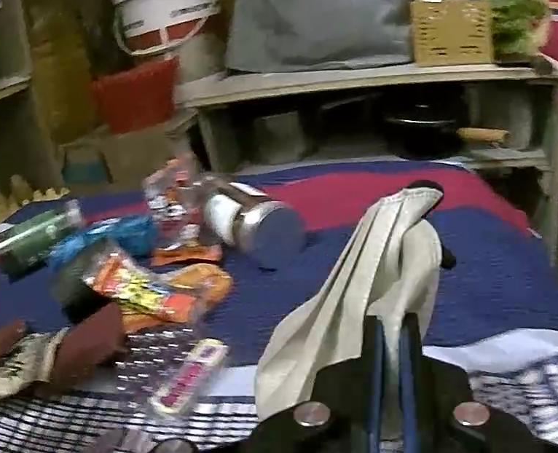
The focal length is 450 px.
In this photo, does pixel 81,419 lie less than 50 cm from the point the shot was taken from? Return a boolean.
true

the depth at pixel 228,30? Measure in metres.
~1.139 m

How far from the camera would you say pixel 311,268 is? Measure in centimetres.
~38.7 cm

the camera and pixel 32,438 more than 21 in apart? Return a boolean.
false

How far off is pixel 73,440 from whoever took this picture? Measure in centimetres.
~26.7 cm

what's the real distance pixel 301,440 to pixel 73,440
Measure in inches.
~10.7 in

